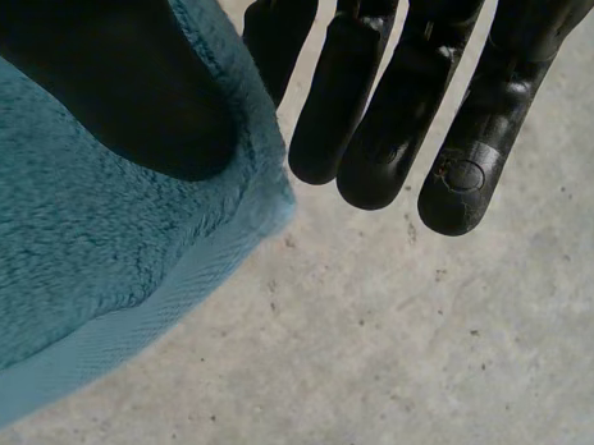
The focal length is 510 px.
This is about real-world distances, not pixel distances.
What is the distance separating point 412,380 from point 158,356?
0.31 meters

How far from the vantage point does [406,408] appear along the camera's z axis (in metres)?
0.63

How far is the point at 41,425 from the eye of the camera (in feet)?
1.66

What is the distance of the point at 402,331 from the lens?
2.067ft

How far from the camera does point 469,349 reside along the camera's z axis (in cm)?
65.8

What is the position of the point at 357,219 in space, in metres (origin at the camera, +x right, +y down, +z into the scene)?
(0.074, -0.004, 0.614)

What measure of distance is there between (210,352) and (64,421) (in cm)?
16.1

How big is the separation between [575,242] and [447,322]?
0.735 feet

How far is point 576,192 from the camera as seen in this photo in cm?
69.1

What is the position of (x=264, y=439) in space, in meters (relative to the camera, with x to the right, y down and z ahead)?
(-0.038, 0.251, 0.581)

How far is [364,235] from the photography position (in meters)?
0.62

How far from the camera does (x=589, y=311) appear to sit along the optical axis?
2.322 feet

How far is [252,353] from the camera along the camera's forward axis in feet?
1.90

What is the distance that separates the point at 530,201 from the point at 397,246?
0.662 feet

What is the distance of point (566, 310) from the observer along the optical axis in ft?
2.29

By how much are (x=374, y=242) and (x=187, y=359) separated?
258 mm

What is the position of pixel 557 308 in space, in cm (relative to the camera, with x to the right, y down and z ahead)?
(36.0, 11.9, 69.4)

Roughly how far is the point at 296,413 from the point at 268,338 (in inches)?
3.82
